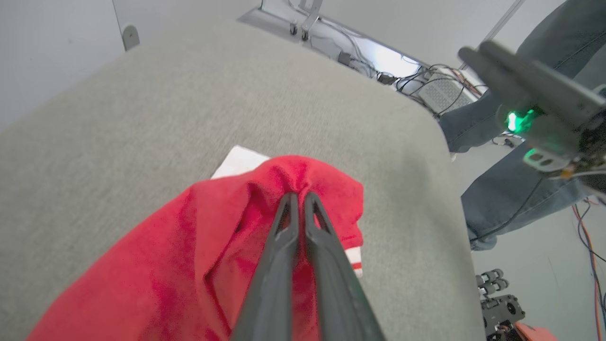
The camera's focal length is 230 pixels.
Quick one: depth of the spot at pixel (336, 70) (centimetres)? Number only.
40.9
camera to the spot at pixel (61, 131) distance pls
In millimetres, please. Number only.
197
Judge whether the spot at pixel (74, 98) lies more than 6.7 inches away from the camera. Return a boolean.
true
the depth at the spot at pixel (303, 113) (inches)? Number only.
11.6
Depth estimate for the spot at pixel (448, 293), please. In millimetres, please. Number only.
218
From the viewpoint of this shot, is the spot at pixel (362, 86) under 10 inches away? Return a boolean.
false
